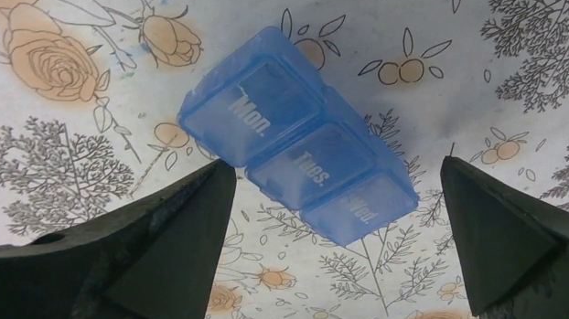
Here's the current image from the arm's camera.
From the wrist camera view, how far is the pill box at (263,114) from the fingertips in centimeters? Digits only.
4.2
